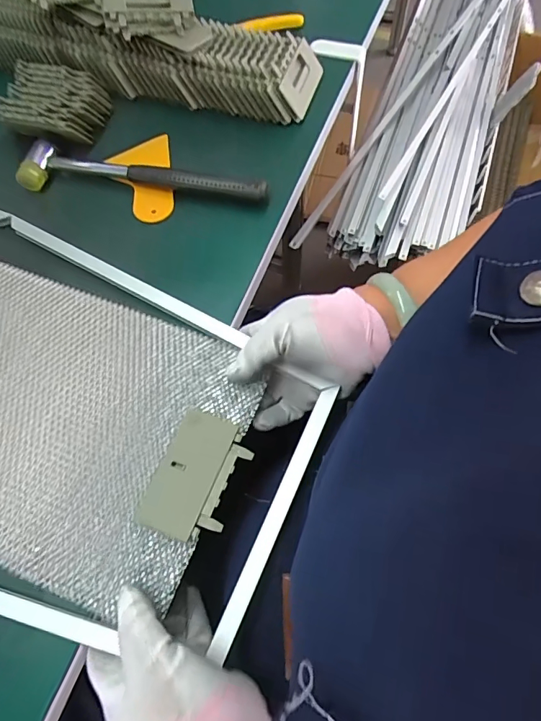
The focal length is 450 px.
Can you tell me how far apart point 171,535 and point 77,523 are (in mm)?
65

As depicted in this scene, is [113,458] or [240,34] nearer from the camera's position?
[113,458]

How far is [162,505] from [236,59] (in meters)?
0.426

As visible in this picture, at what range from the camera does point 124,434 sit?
333 mm

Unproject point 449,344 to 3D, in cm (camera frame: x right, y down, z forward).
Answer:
(6.7, -0.6, 17.1)

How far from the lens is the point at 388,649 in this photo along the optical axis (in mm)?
125

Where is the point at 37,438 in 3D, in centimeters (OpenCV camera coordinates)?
(-17.1, 5.7, 33.1)

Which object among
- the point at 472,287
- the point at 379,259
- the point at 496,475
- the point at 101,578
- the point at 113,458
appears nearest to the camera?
the point at 496,475

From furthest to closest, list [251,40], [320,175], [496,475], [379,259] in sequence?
1. [320,175]
2. [379,259]
3. [251,40]
4. [496,475]

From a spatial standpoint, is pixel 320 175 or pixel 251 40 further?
pixel 320 175

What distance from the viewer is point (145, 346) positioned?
1.191 feet

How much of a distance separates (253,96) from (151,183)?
13.4cm

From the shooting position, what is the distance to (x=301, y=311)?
0.320 meters

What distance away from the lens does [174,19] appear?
43.8 centimetres

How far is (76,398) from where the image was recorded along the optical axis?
0.343 m

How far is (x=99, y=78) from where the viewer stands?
18.97 inches

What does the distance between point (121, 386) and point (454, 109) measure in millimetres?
623

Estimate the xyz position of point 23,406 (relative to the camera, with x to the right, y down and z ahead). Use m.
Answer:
(-0.187, 0.035, 0.343)

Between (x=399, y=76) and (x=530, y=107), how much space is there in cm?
28.7

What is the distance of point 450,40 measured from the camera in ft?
2.290

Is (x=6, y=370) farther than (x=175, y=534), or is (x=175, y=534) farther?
(x=6, y=370)

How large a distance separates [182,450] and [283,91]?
0.353 m

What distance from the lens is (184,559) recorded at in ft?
0.974
